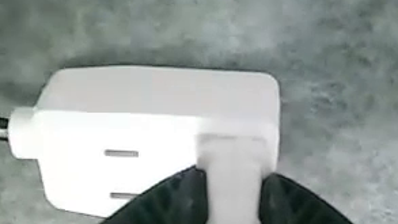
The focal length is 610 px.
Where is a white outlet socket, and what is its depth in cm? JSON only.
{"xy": [149, 129], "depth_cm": 12.5}
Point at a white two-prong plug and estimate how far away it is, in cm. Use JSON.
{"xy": [231, 180], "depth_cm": 12.0}
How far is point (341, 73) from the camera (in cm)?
13.2
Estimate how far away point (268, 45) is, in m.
0.129
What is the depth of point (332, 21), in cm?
12.5
